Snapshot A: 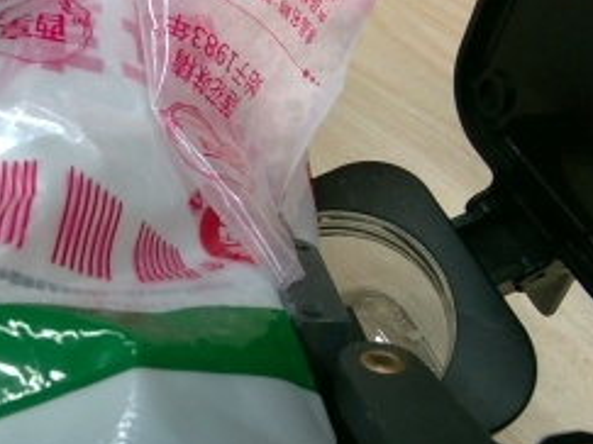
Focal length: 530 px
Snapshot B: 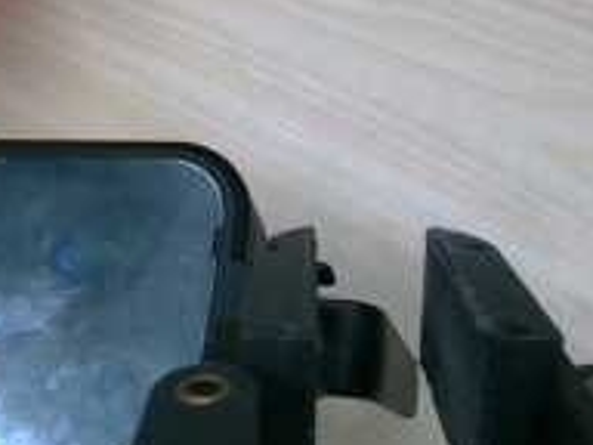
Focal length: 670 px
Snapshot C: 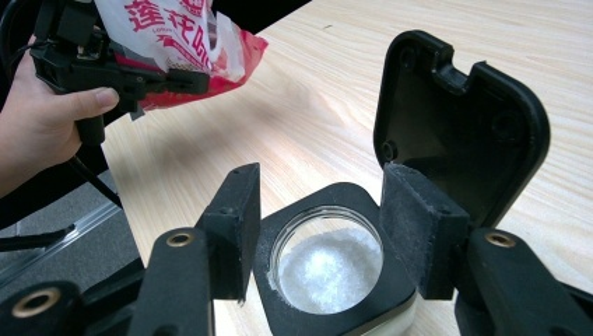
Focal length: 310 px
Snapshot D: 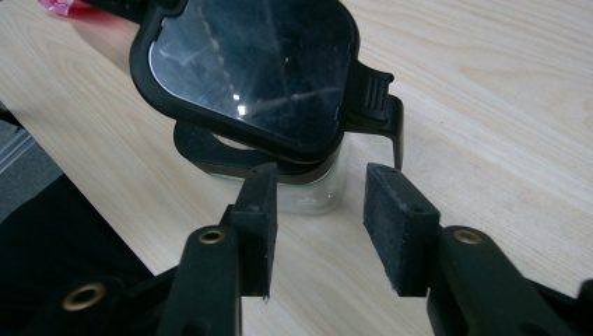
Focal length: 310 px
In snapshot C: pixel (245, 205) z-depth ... 7.7 cm
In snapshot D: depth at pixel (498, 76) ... 20.8 cm
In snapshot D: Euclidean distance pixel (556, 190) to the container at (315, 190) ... 14.1 cm
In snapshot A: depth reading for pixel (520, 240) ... 12.9 cm
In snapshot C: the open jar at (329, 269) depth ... 15.4 cm
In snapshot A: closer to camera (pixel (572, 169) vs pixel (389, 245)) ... Pixel (572, 169)
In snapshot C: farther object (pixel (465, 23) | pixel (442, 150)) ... Pixel (465, 23)
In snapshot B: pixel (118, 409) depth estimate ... 11.6 cm
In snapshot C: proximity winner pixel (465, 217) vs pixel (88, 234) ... Pixel (465, 217)
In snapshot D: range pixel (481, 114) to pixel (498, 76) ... 3.3 cm
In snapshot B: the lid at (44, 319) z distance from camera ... 12.9 cm
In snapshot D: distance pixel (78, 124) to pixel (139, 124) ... 6.1 cm
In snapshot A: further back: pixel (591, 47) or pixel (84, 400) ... Pixel (591, 47)
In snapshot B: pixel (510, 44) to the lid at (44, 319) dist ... 18.1 cm
